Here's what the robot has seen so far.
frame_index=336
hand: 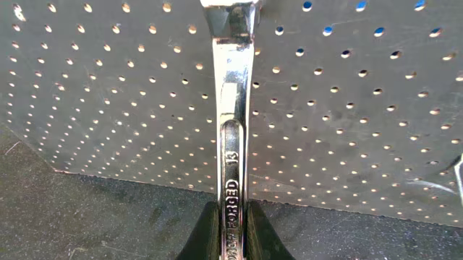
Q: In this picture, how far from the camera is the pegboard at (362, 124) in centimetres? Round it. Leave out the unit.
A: 17
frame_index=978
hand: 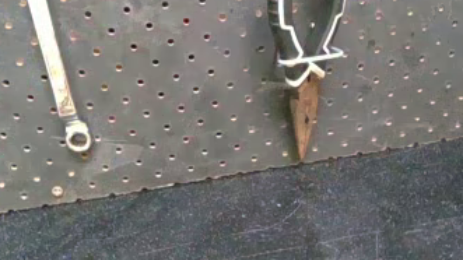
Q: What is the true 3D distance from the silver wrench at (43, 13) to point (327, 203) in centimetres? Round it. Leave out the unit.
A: 24
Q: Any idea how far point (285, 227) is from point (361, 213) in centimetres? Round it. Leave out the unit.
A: 6
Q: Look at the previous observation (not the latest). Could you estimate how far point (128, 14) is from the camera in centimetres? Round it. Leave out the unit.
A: 14
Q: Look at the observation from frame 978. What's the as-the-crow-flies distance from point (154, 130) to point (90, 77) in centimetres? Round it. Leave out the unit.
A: 6
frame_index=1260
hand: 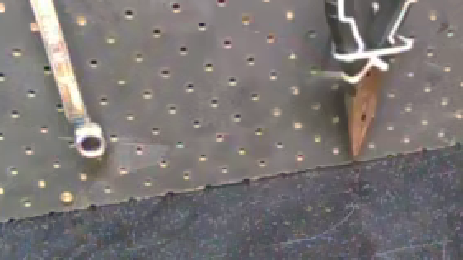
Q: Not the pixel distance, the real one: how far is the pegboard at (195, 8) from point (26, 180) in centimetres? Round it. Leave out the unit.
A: 16
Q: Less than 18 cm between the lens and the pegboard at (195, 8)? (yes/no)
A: no
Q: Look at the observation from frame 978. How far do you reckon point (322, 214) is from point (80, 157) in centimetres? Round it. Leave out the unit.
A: 19
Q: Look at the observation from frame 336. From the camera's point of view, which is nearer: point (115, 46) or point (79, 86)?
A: point (115, 46)
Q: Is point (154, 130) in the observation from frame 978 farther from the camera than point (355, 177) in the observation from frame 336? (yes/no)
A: yes
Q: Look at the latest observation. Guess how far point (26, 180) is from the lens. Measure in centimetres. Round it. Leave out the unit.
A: 36
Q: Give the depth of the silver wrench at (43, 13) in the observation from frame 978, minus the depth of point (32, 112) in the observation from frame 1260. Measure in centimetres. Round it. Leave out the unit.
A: -5
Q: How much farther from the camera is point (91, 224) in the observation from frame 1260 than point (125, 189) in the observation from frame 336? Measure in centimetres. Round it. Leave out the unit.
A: 5
